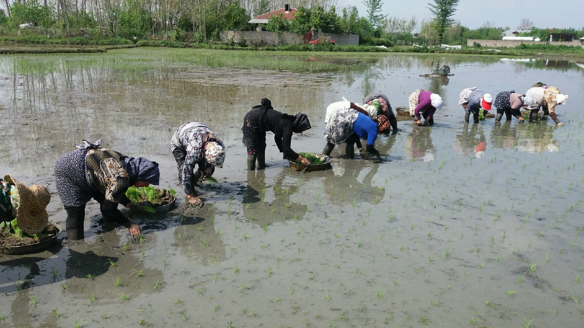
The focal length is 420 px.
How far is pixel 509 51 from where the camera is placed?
45.5m

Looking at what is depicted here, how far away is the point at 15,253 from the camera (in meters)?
4.20

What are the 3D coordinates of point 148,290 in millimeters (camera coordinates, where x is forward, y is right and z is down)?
(3809, -1305, 1153)

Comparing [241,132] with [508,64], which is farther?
[508,64]

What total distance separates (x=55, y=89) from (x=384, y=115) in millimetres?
10526

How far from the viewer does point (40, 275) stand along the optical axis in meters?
3.97

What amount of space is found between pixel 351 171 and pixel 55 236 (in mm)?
4595

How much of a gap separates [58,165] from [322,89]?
498 inches

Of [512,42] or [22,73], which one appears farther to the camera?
[512,42]

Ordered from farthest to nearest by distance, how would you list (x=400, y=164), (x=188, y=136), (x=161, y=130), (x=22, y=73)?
(x=22, y=73), (x=161, y=130), (x=400, y=164), (x=188, y=136)

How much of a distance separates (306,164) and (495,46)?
57.5 metres

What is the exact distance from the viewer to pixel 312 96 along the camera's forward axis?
47.0 feet

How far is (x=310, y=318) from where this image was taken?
3.50 metres

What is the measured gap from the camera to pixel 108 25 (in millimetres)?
45469

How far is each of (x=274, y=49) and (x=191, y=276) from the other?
36675 mm

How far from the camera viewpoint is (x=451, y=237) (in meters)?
4.93

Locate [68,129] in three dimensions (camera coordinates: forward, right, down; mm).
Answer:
(8781, -4670, -719)

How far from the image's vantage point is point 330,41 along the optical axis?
140 feet

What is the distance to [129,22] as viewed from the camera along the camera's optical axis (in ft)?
154

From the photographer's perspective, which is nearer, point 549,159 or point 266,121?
point 266,121

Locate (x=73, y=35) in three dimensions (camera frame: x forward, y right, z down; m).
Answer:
(38.59, -20.08, -11.84)

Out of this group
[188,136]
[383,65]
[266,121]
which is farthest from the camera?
[383,65]

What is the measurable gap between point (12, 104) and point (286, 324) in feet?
35.5
